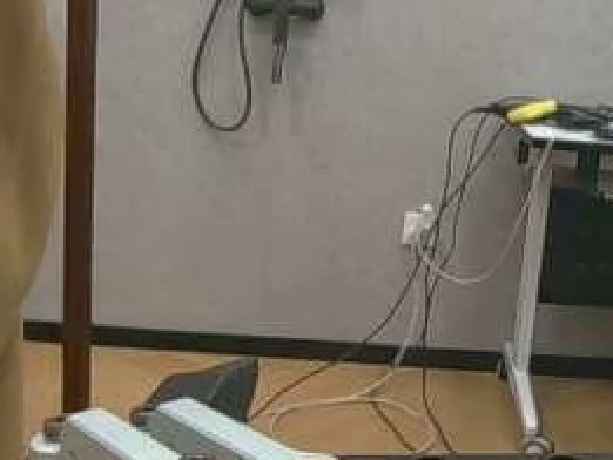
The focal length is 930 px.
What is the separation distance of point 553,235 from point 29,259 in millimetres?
1486

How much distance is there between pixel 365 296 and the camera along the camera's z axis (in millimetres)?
2473

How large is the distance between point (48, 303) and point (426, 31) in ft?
3.96

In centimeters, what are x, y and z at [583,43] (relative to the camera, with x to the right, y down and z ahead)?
(70.2, -47.2, 226.0)

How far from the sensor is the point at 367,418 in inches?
86.76

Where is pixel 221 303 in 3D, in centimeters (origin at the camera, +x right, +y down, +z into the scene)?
(-21.4, 19.1, 250.5)

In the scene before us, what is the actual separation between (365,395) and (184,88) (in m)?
0.89

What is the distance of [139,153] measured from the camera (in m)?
2.42

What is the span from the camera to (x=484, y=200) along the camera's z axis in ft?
7.79

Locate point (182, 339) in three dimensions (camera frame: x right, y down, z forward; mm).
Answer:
(-320, 285, 2536)

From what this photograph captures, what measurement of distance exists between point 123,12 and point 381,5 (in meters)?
0.64

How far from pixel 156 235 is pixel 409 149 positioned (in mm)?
692

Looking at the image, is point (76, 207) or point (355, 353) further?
point (355, 353)

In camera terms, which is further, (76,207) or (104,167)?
(104,167)

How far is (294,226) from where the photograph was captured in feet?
7.99

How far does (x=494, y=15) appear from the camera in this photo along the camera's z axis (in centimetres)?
226.0

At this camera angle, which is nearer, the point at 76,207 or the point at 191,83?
the point at 76,207

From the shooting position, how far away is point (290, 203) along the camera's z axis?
2.42 metres

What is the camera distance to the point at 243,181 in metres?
2.42

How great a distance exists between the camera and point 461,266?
2.43 meters

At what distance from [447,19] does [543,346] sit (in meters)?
0.91
